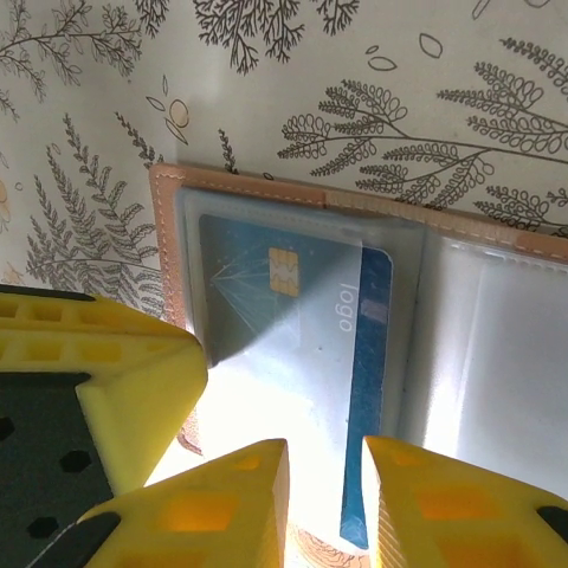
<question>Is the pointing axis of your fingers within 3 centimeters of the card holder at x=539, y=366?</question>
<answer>Nope.</answer>
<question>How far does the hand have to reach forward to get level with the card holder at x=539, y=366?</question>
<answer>Something like 5 millimeters.</answer>
